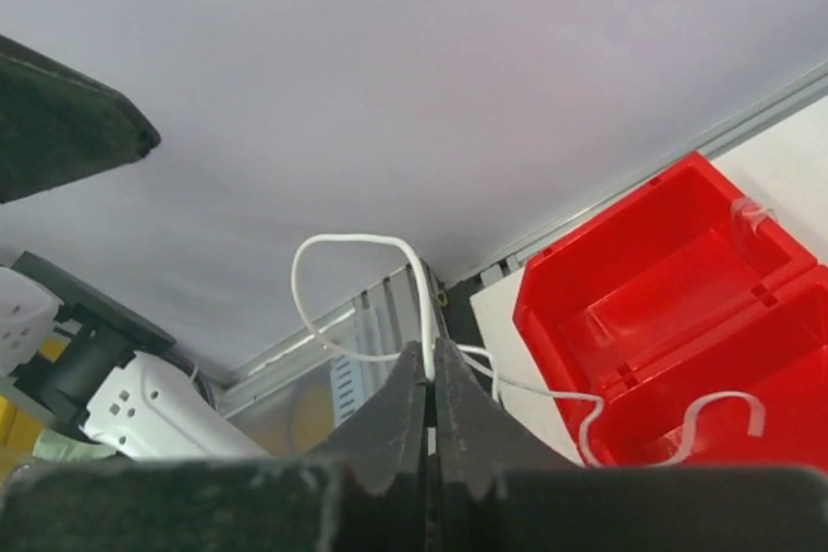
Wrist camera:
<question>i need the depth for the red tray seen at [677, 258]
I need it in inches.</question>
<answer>17.7</answer>
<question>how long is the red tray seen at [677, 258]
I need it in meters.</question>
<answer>0.180</answer>
